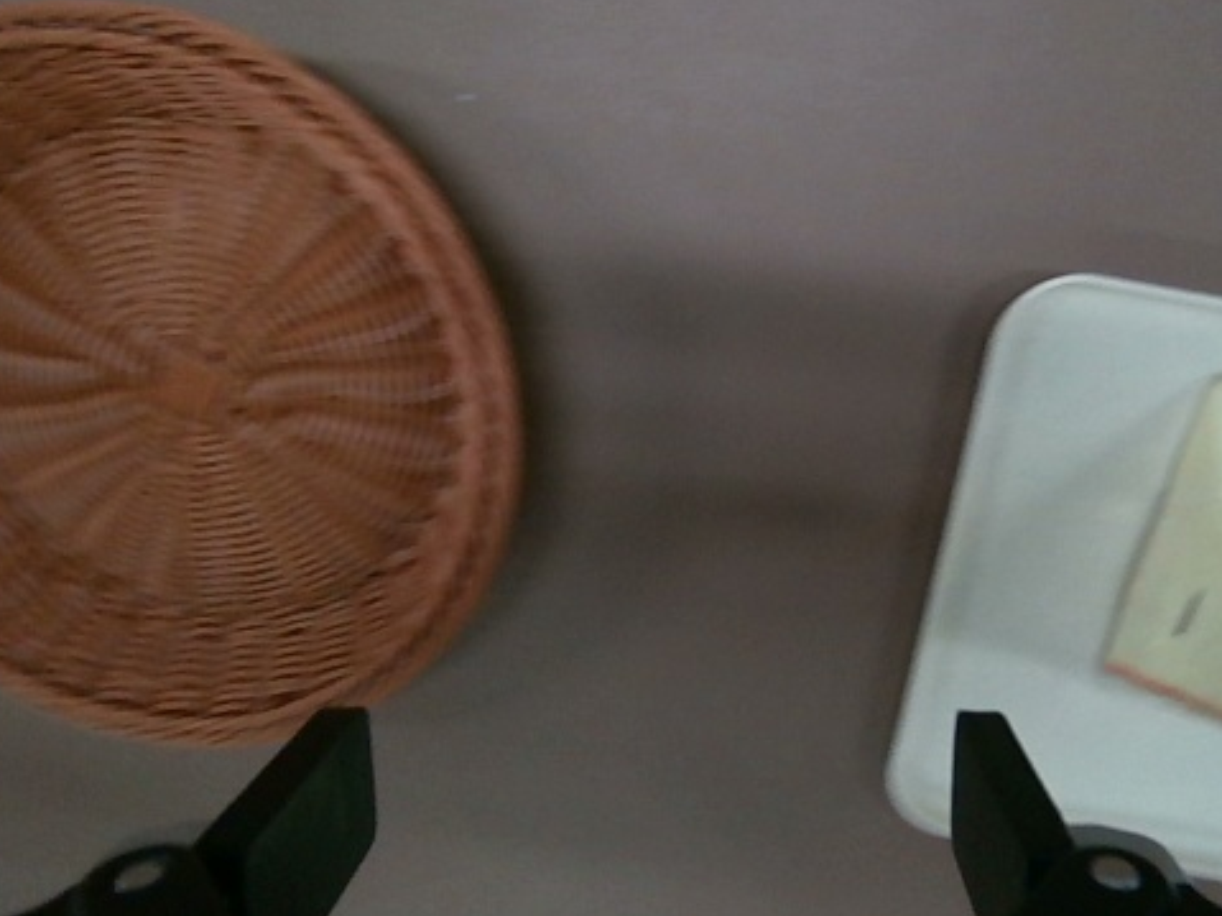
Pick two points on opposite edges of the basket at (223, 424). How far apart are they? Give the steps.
True size ~ 28.5 cm
Opposite edges: (220, 26), (220, 741)
Size in pixels = 741 - 26 = 715 px
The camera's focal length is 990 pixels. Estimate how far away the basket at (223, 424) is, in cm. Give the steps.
Depth = focal length * true size / size in pixels = 990 * 28.5 / 715 = 39.5 cm
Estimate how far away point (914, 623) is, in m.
0.445
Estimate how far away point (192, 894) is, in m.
0.103
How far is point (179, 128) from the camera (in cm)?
38.7
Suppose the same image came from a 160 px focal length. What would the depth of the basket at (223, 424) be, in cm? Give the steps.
Depth = focal length * true size / size in pixels = 160 * 28.5 / 715 = 6.4 cm
